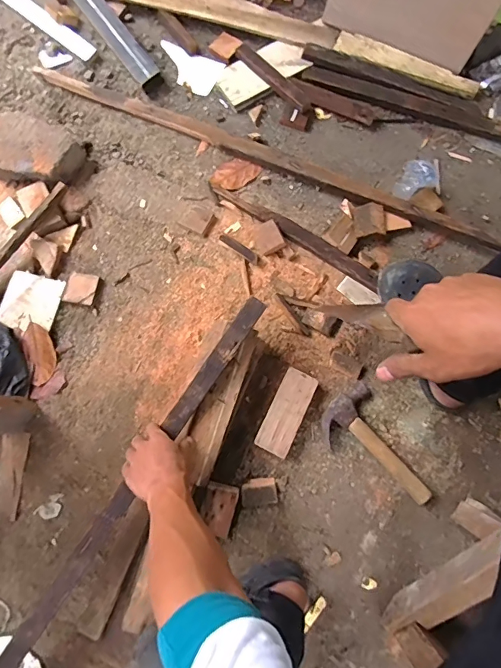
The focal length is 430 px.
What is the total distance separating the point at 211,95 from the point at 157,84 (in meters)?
0.123

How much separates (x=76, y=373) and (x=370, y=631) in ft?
2.207

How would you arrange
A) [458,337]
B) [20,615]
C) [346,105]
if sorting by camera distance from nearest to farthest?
[458,337] → [20,615] → [346,105]

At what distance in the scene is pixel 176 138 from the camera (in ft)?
2.995

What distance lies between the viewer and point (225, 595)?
351 mm

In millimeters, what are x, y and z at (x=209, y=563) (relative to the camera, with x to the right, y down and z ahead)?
(-34, 191, 385)

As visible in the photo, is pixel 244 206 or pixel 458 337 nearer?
pixel 458 337

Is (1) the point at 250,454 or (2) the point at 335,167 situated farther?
(2) the point at 335,167

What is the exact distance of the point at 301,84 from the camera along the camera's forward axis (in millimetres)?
882

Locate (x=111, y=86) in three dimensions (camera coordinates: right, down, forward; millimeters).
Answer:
(-314, -564, 934)

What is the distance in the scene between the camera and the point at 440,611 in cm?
65.0

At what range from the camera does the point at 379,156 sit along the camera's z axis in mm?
891

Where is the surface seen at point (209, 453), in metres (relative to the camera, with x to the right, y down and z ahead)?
(-0.066, 0.189, 0.723)

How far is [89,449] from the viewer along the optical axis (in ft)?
2.667

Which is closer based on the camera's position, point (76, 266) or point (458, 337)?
point (458, 337)

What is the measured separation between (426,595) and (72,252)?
867mm

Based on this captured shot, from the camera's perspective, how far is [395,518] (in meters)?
0.778

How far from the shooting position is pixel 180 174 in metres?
0.895

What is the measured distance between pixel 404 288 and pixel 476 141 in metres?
0.424

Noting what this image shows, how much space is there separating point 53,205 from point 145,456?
0.535 metres

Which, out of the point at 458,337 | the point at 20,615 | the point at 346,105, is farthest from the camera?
the point at 346,105

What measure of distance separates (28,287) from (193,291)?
1.079 ft

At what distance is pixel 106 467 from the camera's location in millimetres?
815
